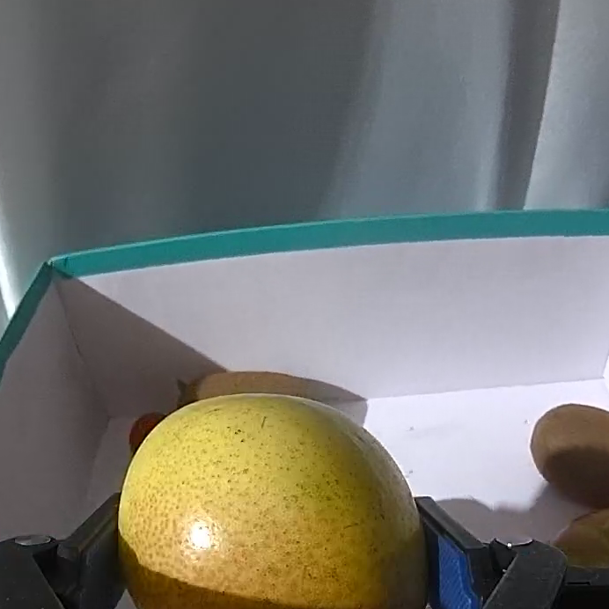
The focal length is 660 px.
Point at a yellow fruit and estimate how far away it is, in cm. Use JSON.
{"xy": [270, 524], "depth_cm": 10.4}
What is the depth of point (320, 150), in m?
0.367
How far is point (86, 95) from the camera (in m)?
0.285
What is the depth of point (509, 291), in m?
0.297
